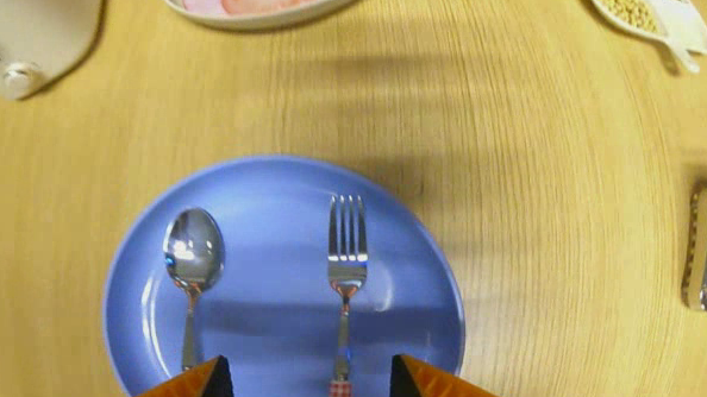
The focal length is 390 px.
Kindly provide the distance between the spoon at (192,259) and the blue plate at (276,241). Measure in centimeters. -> 5.1
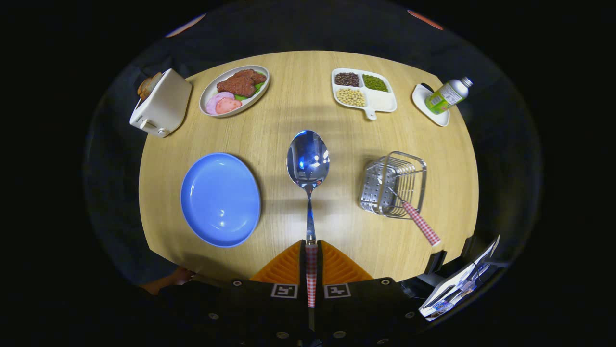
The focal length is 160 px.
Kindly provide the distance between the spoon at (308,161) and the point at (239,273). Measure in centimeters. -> 33.1
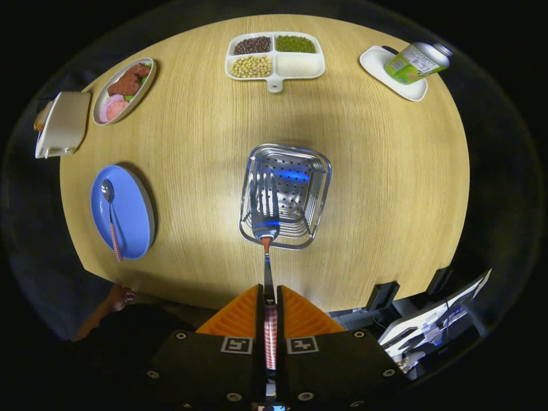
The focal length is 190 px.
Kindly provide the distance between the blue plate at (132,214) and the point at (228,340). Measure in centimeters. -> 34.8
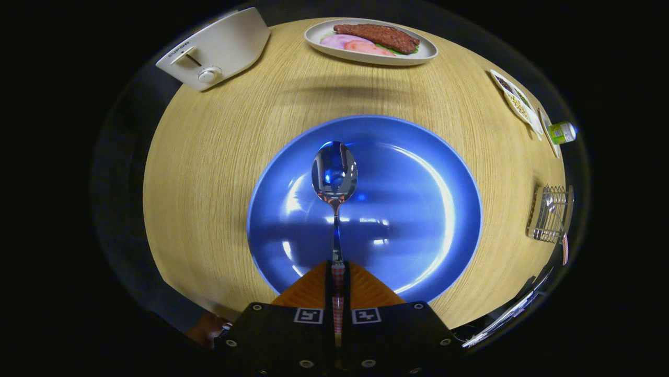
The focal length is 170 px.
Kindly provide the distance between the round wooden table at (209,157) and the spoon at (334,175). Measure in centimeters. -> 17.1
